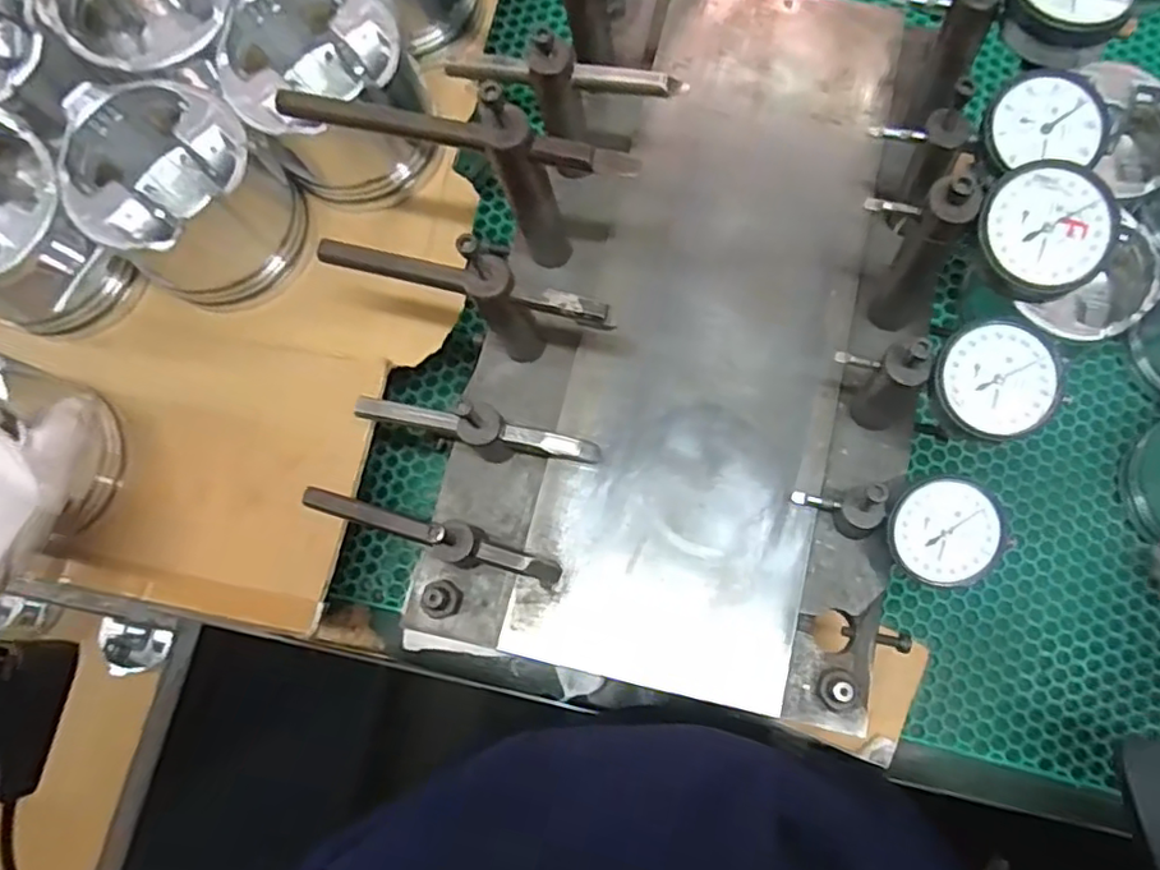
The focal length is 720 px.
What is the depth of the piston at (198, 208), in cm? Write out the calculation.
Opposite edges: (67, 101), (298, 262)
Real size ≈ 16.0 cm
Size in pixels = √((298 - 67)² + (262 - 101)²) = 282 px
Distance = focal length × real size / size in pixels = 720 × 16.0 / 282 = 40.9 cm
